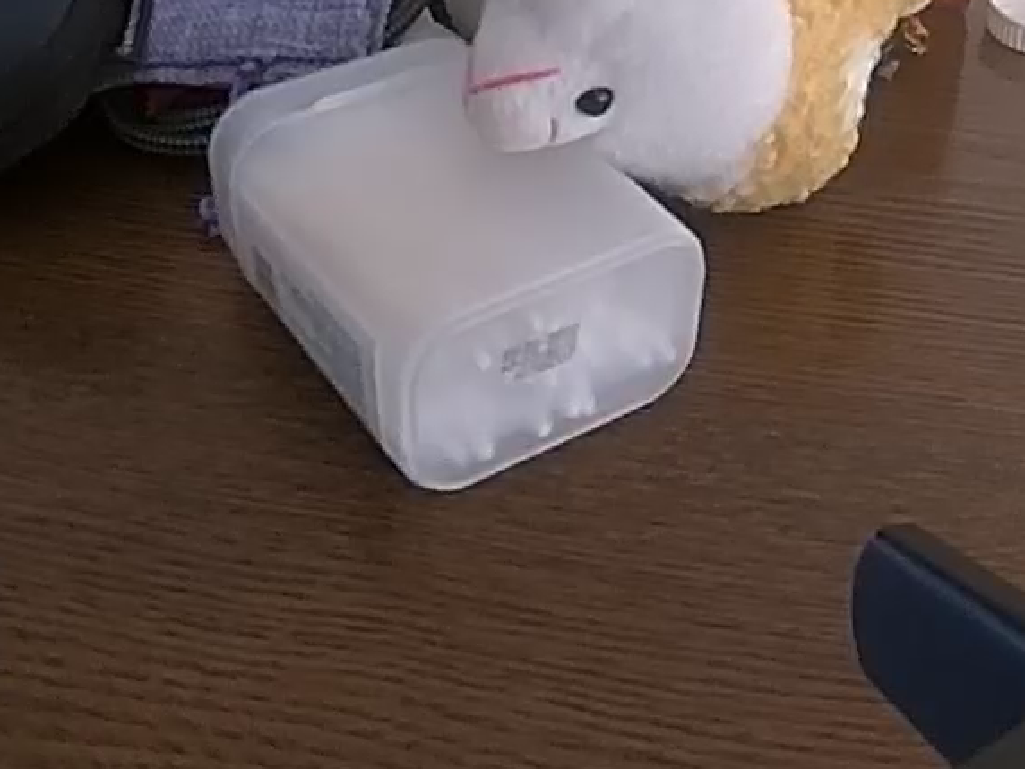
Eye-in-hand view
Question: To drag the frosted plastic box at (484, 302) across to the plush toy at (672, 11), does it go up or down in the image? Answer in JSON.
Answer: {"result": "up"}

Question: If the fingers spread to 0.051 m, is the frosted plastic box at (484, 302) narrow enough for them? Answer in JSON.
Answer: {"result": false}

Question: Measured against the plush toy, does the frosted plastic box at (484, 302) sit left or right in the frame? Answer in JSON.
Answer: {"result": "left"}

